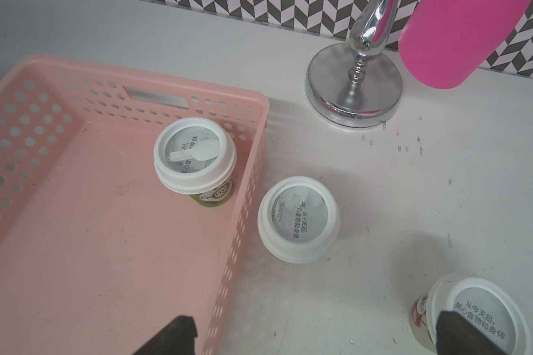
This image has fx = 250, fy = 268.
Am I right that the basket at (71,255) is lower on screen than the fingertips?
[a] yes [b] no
[b] no
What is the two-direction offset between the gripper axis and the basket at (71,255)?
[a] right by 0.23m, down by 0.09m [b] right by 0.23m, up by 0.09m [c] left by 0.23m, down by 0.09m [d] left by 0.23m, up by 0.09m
[c] left by 0.23m, down by 0.09m
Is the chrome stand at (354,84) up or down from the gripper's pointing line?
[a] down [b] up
[b] up
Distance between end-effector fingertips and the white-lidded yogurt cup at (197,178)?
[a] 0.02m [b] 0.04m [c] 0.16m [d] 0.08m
[c] 0.16m
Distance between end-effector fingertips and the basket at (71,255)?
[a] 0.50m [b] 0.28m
[b] 0.28m
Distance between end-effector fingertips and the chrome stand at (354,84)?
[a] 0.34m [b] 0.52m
[a] 0.34m
